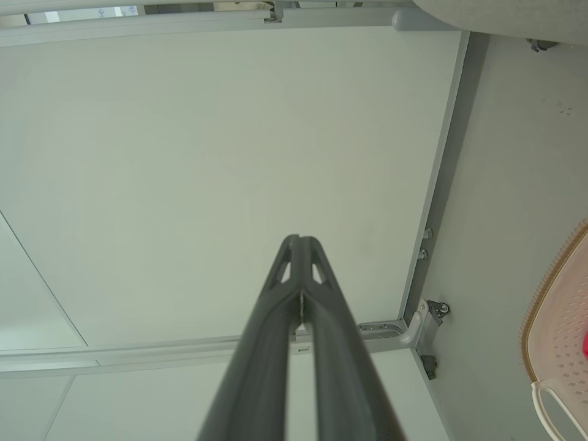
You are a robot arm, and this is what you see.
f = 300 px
The distance between the lens and the point at column 182, row 102 is 0.68 meters.
The point at column 244, row 206 sits 0.83 meters from the camera.
From where the picture was taken, the point at column 13, row 18 is about 0.57 meters away.
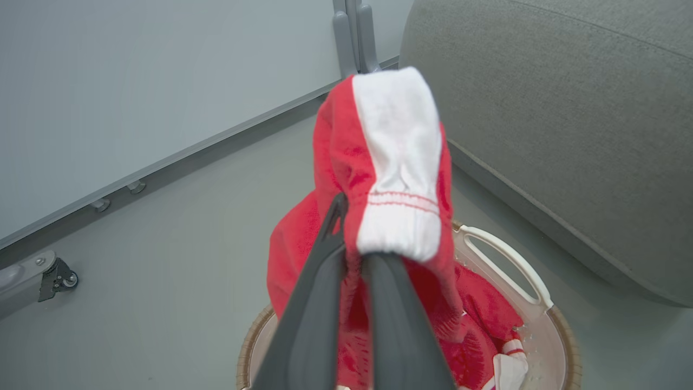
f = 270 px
The distance between the lens and the point at column 546, row 375 is 0.25 meters.
The point at column 182, row 304 sits 0.45 meters from the camera.
From where the picture was taken, the point at column 160, row 119 is about 0.53 meters away.
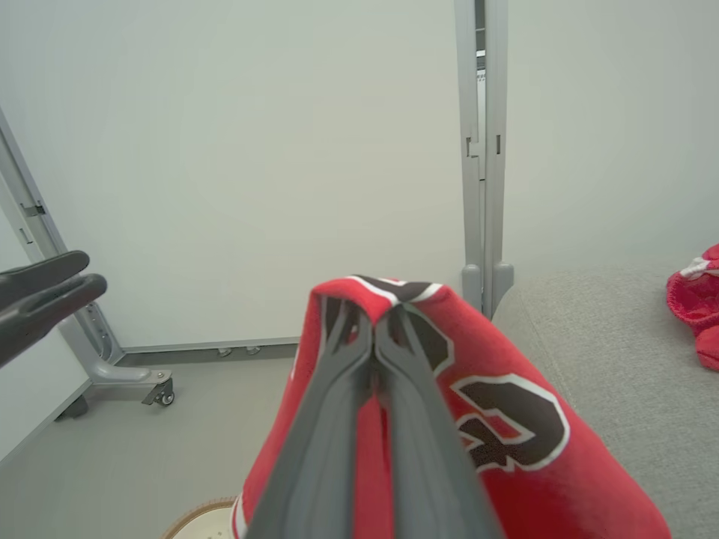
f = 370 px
The distance between the lens and the point at column 359, row 266 is 0.83 meters.
The point at column 200, row 327 sits 0.96 meters from the camera.
From where the picture was taken, the point at column 677, row 309 is about 0.33 meters away.
